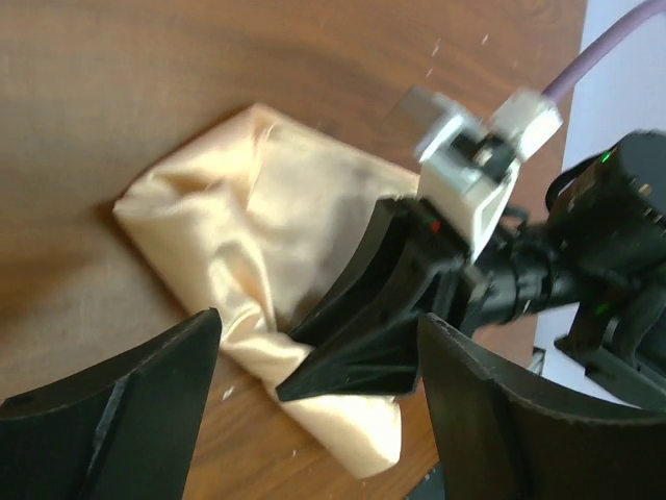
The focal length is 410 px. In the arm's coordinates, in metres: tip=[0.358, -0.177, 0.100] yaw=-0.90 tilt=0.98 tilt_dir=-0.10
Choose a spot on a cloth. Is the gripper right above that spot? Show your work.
Cloth: at (248, 221)
Spot straight below the gripper: (220, 284)
Offset right in the picture ≈ 0.028 m
Offset up in the picture ≈ 0.027 m
Picture right, in the arm's axes = (cos(yaw), sin(yaw)) = (cos(-0.90), sin(-0.90)) = (0.622, -0.783)
Picture up, in the arm's axes = (-sin(yaw), cos(yaw)) = (0.783, 0.622)
Move = offset right × picture right + offset up × picture up = 0.028 × (0.622, -0.783) + 0.027 × (0.783, 0.622) = (0.039, -0.005) m
Target = tip + move = (0.358, -0.177) + (0.039, -0.005) = (0.397, -0.182) m
Distance to move = √(0.039² + (-0.005)²) = 0.039 m
Lined up (within 0.02 m)? 0.039 ≥ 0.02, so no
